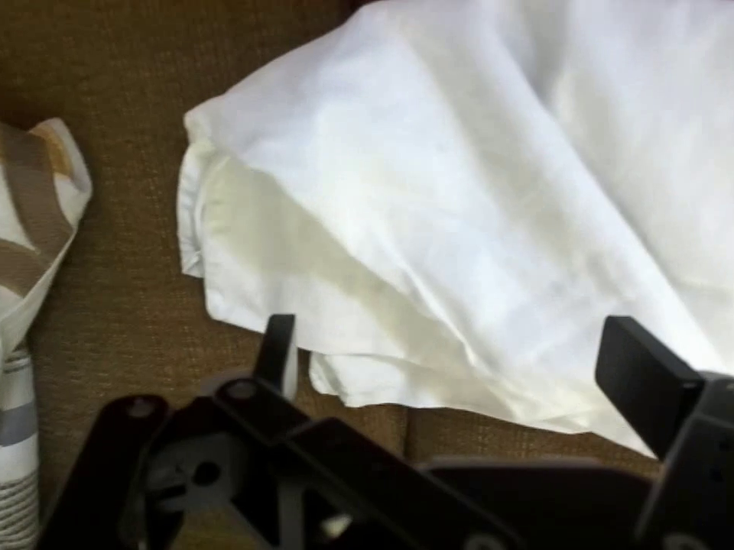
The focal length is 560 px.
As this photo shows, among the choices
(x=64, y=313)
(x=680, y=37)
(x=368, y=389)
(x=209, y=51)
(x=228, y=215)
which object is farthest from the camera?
(x=64, y=313)

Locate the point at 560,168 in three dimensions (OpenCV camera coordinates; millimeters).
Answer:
(79, -44, 235)

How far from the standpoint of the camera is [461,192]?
0.251 meters

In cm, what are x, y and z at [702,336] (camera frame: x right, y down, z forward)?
(14.2, 2.6, 24.6)

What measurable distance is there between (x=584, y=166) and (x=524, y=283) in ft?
0.192

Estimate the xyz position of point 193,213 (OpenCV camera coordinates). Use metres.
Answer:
(-0.087, -0.031, 0.275)

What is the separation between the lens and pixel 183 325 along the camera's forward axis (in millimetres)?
316

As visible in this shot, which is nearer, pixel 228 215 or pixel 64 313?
pixel 228 215

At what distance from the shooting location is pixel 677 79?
0.213m

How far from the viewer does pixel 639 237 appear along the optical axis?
0.238 metres

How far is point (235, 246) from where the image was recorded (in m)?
0.280

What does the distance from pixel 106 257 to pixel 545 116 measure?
0.240m

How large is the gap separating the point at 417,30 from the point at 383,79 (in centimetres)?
2.2

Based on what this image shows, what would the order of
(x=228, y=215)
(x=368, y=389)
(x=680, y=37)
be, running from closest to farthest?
1. (x=680, y=37)
2. (x=228, y=215)
3. (x=368, y=389)

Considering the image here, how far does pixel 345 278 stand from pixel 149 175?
0.114 metres

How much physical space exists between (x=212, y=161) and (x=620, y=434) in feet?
0.772

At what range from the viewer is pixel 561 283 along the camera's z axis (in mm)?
256

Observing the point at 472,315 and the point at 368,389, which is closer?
the point at 472,315

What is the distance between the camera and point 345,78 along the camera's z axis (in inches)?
8.72

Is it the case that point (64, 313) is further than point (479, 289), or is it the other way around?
point (64, 313)

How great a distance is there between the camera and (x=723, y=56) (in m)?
0.207

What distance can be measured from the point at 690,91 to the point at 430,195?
4.10 inches

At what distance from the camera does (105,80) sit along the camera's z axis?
269mm
